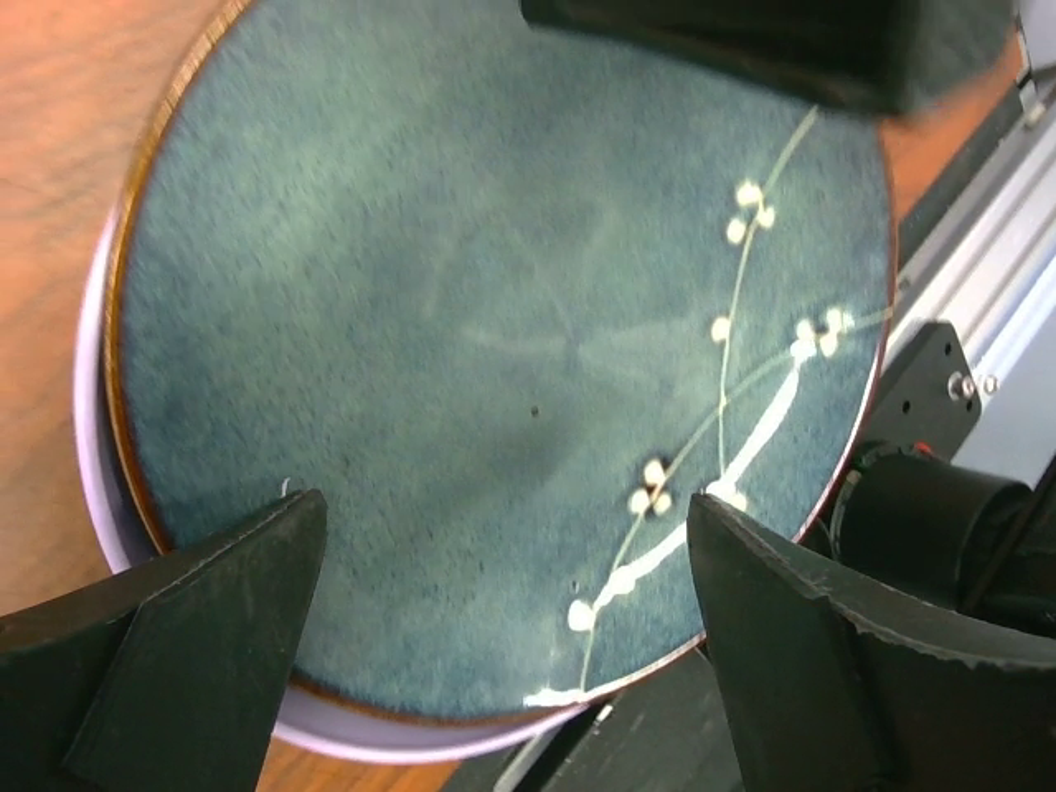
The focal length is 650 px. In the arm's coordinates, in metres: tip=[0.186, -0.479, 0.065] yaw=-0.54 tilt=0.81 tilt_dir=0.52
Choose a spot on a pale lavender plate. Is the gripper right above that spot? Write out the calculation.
Pale lavender plate: pixel (396, 738)
Spot straight below the gripper: (475, 489)
Error right in the picture ~ -0.022 m
Error up in the picture ~ -0.060 m
Picture right, in the arm's axes = (cos(yaw), sin(yaw)) = (cos(-0.54), sin(-0.54)) = (0.858, -0.514)
Picture up, in the arm's axes = (-sin(yaw), cos(yaw)) = (0.514, 0.858)
Move = error right * picture right + error up * picture up = -0.022 * (0.858, -0.514) + (-0.060) * (0.514, 0.858) = (-0.050, -0.040) m
Target = tip + move = (0.186, -0.479) + (-0.050, -0.040) = (0.136, -0.519) m
Length of the move = sqrt((-0.050)**2 + (-0.040)**2) = 0.064 m
Lined up (within 0.02 m)? 0.064 >= 0.02, so no
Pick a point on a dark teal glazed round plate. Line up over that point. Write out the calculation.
Dark teal glazed round plate: pixel (462, 363)
Spot straight below the gripper: (475, 489)
Error right in the picture ~ -0.004 m
Error up in the picture ~ 0.032 m
Picture right, in the arm's axes = (cos(yaw), sin(yaw)) = (cos(-0.54), sin(-0.54)) = (0.858, -0.514)
Picture up, in the arm's axes = (-sin(yaw), cos(yaw)) = (0.514, 0.858)
Move = error right * picture right + error up * picture up = -0.004 * (0.858, -0.514) + 0.032 * (0.514, 0.858) = (0.013, 0.030) m
Target = tip + move = (0.186, -0.479) + (0.013, 0.030) = (0.199, -0.449) m
Length of the move = sqrt(0.013**2 + 0.030**2) = 0.033 m
Lined up before the move (within 0.02 m)? 0.033 >= 0.02, so no
